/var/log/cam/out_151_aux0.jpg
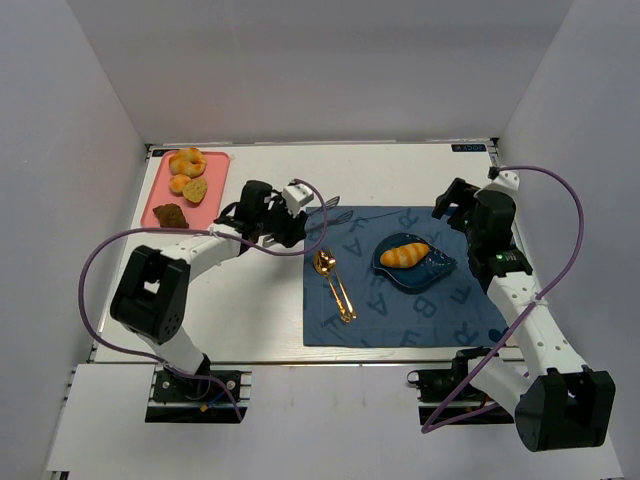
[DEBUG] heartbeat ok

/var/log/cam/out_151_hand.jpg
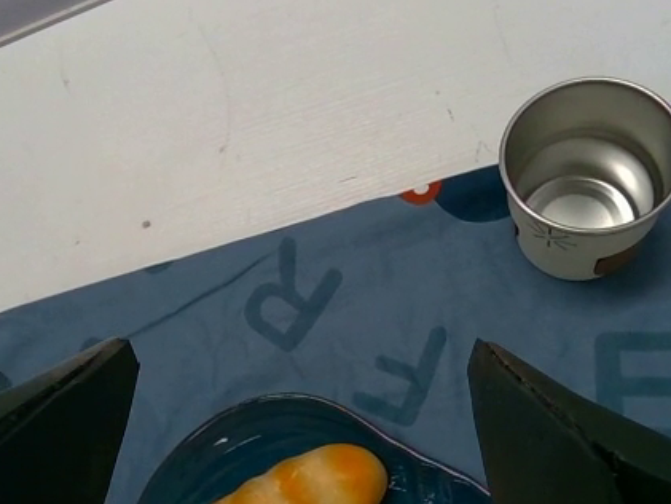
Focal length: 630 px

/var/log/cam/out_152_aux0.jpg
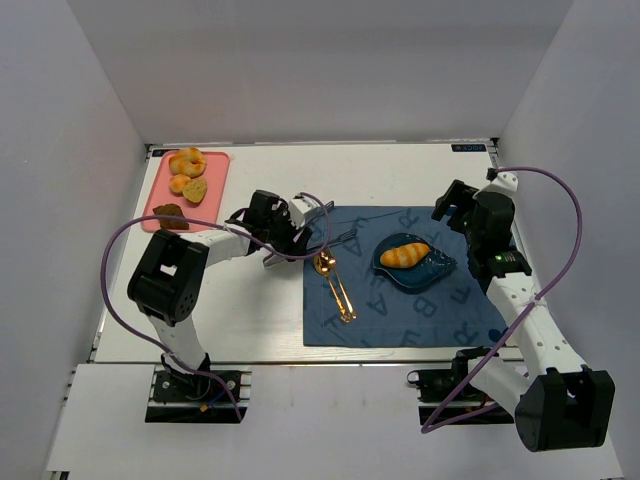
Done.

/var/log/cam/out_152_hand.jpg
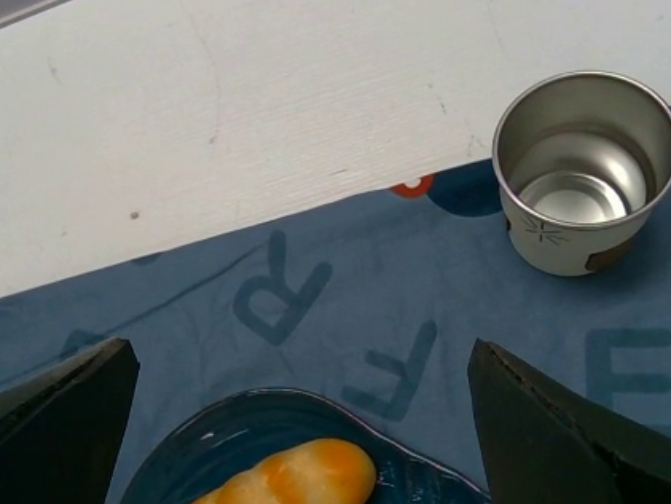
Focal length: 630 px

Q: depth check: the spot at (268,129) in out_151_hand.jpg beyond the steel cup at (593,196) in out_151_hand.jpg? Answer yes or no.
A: Yes
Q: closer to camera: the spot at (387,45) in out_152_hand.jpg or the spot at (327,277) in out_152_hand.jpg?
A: The nearer one is the spot at (327,277) in out_152_hand.jpg.
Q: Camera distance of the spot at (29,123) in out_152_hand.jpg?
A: Depth: 484 mm.
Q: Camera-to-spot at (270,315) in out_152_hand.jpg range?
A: About 368 mm.
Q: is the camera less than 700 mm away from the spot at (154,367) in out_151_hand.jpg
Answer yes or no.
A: Yes
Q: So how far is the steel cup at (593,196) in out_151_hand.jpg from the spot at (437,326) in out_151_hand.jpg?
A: Roughly 111 mm in a straight line.
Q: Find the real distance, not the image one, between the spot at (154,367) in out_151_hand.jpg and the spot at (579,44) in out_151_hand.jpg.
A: They're about 333 mm apart.
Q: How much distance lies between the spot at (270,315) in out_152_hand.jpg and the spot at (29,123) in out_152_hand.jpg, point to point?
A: Approximately 268 mm.
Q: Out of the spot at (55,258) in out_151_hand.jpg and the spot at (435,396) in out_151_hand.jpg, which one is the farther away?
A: That would be the spot at (55,258) in out_151_hand.jpg.
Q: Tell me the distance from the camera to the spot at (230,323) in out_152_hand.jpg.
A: Somewhere near 374 mm.
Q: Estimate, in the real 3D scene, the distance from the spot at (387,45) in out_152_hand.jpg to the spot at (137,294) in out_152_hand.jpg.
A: Approximately 233 mm.
